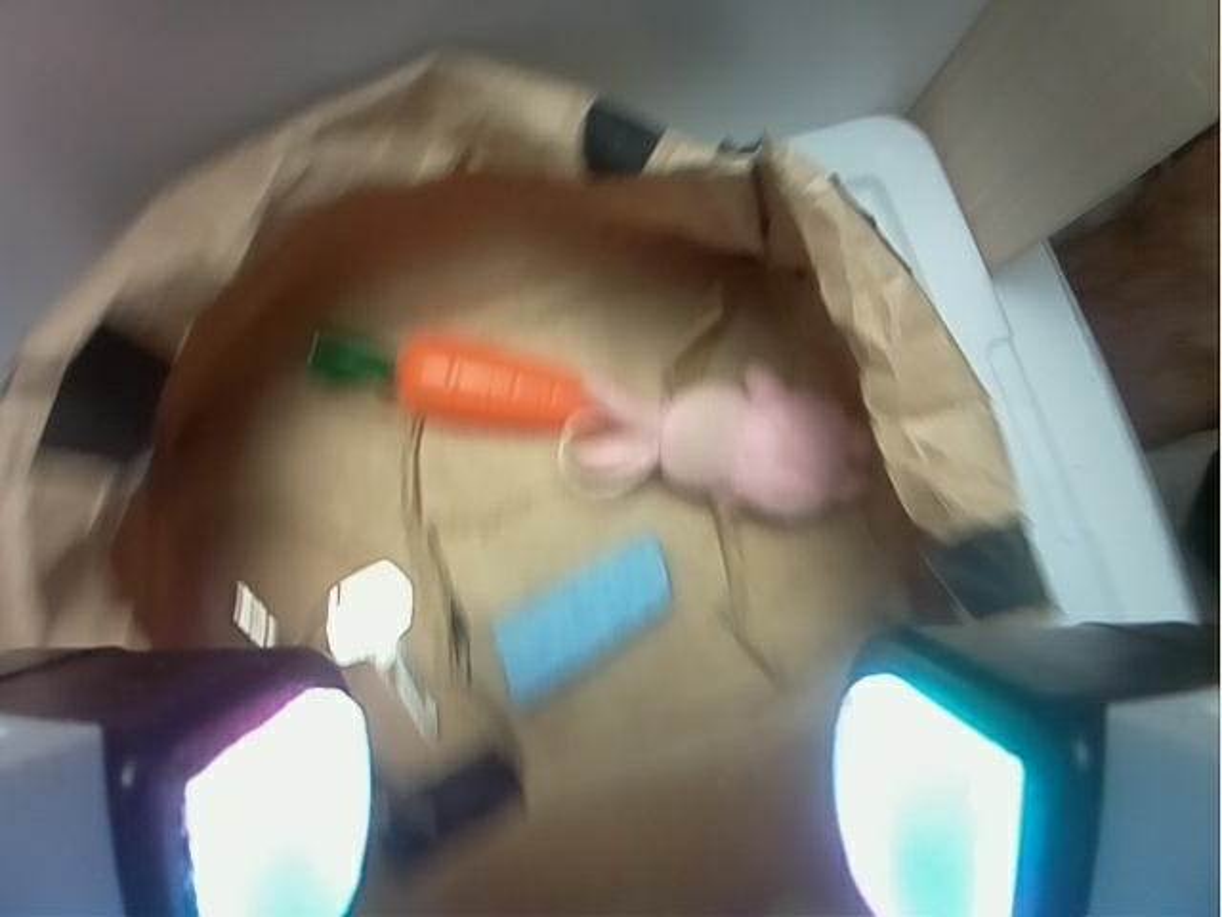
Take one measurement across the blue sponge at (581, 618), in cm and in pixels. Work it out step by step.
Real size ≈ 6.8 cm
Endpoints: (503, 670), (665, 565)
Size in the image = sqrt((665 - 503)^2 + (670 - 565)^2) = 193 px
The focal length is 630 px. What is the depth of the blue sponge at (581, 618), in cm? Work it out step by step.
Depth = focal length * real size / size in the image = 630 * 6.8 / 193 = 22.2 cm
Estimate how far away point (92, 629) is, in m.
0.141
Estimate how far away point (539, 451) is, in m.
0.237
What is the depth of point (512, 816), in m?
0.219
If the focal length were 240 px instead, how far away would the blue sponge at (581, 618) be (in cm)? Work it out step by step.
Depth = focal length * real size / size in the image = 240 * 6.8 / 193 = 8.5 cm
